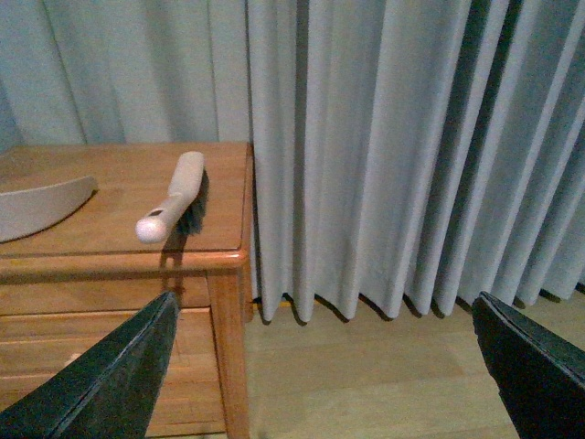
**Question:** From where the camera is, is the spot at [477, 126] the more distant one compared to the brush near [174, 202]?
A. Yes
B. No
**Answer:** A

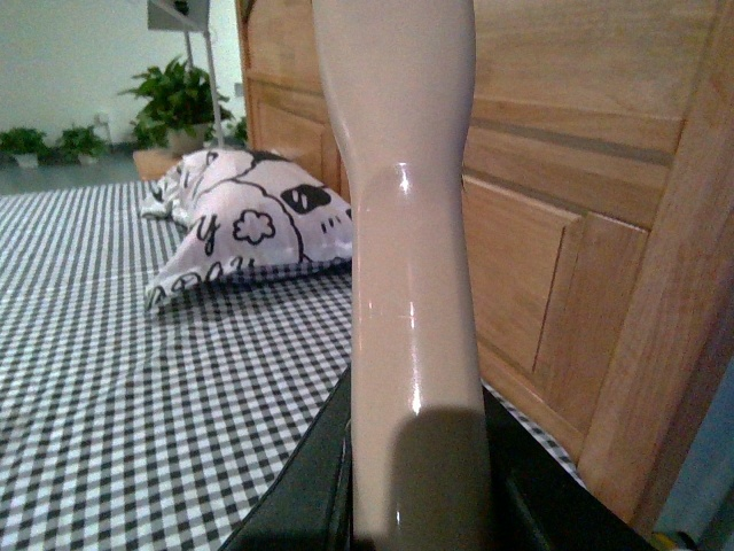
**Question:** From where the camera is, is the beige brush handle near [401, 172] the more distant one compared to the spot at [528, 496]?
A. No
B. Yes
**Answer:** B

